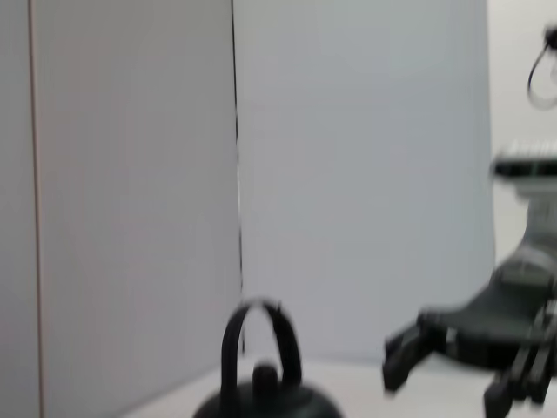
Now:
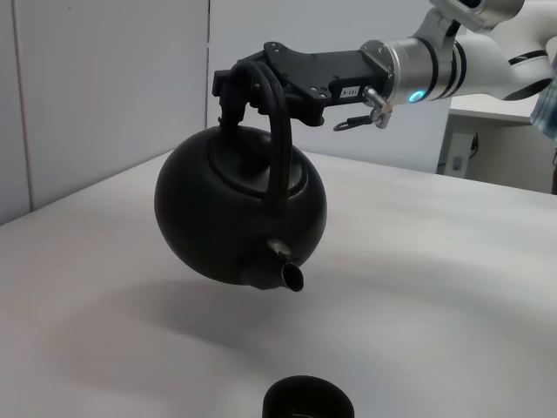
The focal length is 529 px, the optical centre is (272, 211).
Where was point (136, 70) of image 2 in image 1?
[165, 278]
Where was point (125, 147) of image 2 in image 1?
[154, 357]
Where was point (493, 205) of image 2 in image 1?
out of view
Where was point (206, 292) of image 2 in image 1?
out of view
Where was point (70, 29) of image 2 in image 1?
[96, 243]
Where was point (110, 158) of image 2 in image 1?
[137, 370]
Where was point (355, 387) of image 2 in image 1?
out of view
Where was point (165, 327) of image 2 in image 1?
out of view
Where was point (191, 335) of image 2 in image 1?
out of view
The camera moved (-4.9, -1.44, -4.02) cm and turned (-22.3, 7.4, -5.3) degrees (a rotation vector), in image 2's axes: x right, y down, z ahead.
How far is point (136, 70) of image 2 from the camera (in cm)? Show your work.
In image 1: (165, 278)
Lens distortion: small
Without the rotation = (165, 278) rotated by (22.3, -7.4, 5.3) degrees = (90, 53)
Disparity in x = 90 - 136 = -46 px
Pixels from centre = 90 - 272 = -182 px
Depth = (focal length * move right - pixels from centre * move ahead) / disparity = (529 * (-4.9) - (-182) * (-4.02)) / (-46) = (-2592.1 - 731.64) / (-46) = -3323.74 / (-46) = 72.3 cm
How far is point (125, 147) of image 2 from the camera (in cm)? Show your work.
In image 1: (154, 357)
Lens distortion: small
Without the rotation = (154, 357) rotated by (22.3, -7.4, 5.3) degrees = (79, 134)
Disparity in x = 79 - 125 = -46 px
Pixels from centre = 79 - 272 = -193 px
Depth = (focal length * move right - pixels from centre * move ahead) / disparity = (529 * (-4.9) - (-193) * (-4.02)) / (-46) = (-2592.1 - 775.86) / (-46) = -3367.96 / (-46) = 73.2 cm
